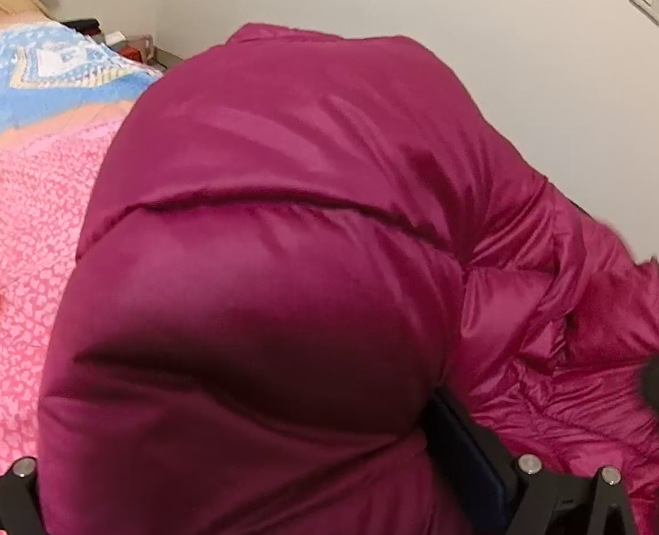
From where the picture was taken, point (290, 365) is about sixty-two millimetres away.
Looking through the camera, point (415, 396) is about eighty-two millimetres away.
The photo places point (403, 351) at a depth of seventy-five millimetres.
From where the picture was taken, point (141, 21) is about one thousand three hundred thirty-nine millimetres away.
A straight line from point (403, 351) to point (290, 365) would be twenty-seven millimetres long.
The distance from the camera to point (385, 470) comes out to seventy-four millimetres.
